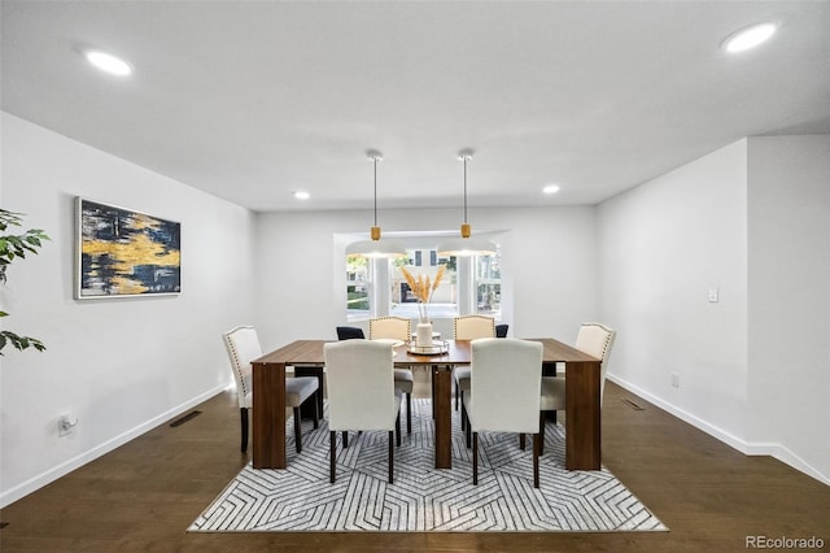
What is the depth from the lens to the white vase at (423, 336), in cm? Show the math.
Edge pixels: (424, 322), (423, 347)
Actual size across the line of sight ≈ 20.4 cm
Apparent size = sqrt((424 - 423)^2 + (347 - 322)^2) = 25 px
Focal length ≈ 360 px
Depth = focal length * actual size / apparent size = 360 * 20.4 / 25 = 293.8 cm
